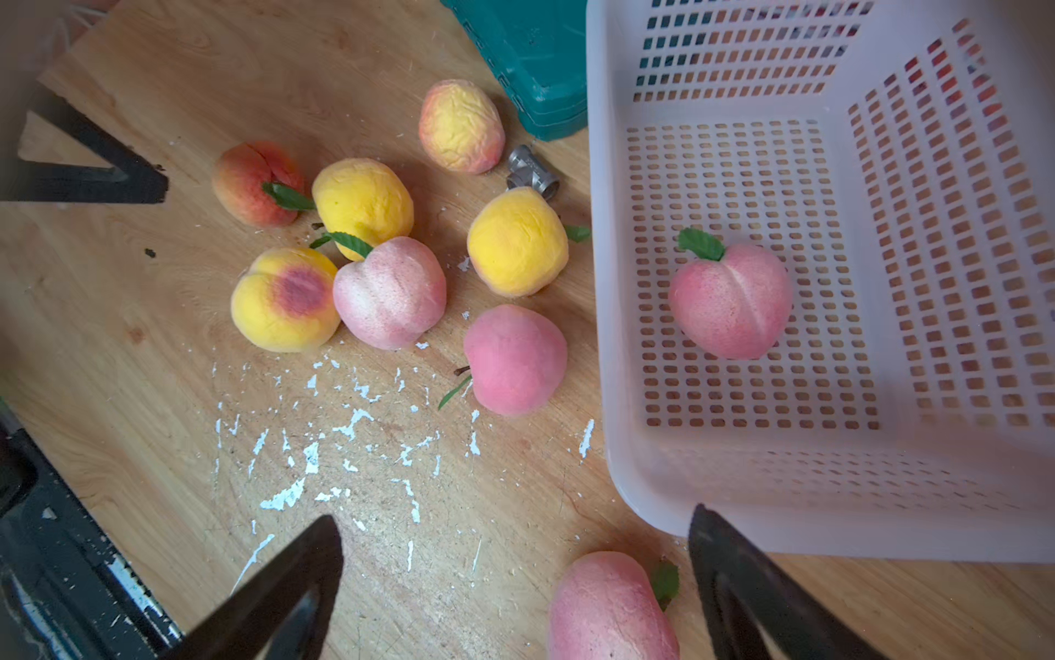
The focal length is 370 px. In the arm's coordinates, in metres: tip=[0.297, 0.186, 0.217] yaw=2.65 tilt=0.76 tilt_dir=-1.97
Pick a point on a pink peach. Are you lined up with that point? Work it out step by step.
Pink peach: pixel (610, 605)
Where the gripper would land, going straight down: (541, 475)
Error right in the picture ≈ 0.041 m
Error up in the picture ≈ -0.060 m
Picture right, in the arm's axes = (cos(yaw), sin(yaw)) = (cos(2.65), sin(2.65)) = (-0.882, 0.472)
Picture up, in the arm's axes = (-sin(yaw), cos(yaw)) = (-0.472, -0.882)
Move = error right × picture right + error up × picture up = 0.041 × (-0.882, 0.472) + (-0.060) × (-0.472, -0.882) = (-0.008, 0.072) m
Target = tip + move = (0.297, 0.186) + (-0.008, 0.072) = (0.289, 0.258) m
Distance to move = √((-0.008)² + 0.072²) = 0.072 m
Lined up (within 0.02 m)? 0.072 ≥ 0.02, so no
